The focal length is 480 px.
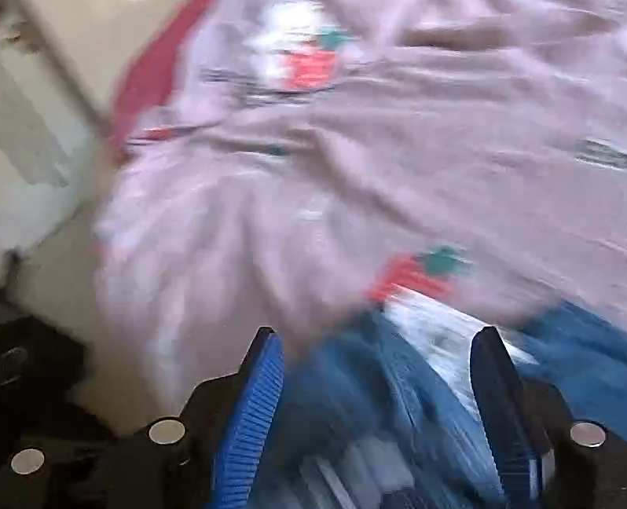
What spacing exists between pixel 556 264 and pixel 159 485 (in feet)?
0.778

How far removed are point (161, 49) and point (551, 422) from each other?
2.796 feet

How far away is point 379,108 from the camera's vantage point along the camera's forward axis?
0.464 metres

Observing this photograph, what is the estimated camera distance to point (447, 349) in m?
0.205

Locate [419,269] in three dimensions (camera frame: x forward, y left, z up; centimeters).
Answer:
(29.9, -6.7, -0.9)

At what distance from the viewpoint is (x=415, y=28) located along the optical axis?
0.551 metres

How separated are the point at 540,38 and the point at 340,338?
14.54 inches

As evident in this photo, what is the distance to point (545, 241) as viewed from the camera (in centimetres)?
25.8

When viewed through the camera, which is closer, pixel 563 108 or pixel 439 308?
pixel 439 308

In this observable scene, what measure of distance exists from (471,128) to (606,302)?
0.205 meters

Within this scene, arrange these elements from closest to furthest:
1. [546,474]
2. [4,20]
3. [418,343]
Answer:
[546,474] → [418,343] → [4,20]

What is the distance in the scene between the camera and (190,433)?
84 mm

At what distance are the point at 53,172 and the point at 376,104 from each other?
2570 mm

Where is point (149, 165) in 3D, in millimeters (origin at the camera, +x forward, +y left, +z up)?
(640, 230, 120)

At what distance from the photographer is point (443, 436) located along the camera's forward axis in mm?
176

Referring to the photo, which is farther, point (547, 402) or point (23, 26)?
point (23, 26)

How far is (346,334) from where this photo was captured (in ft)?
0.748

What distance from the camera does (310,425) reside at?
206 millimetres

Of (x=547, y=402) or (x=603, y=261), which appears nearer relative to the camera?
(x=547, y=402)

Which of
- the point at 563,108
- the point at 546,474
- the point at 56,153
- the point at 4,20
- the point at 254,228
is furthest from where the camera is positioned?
the point at 56,153

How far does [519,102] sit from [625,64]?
0.104m

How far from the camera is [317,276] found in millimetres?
341

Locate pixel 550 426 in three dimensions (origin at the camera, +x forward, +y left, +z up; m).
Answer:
(0.076, -0.042, -0.032)
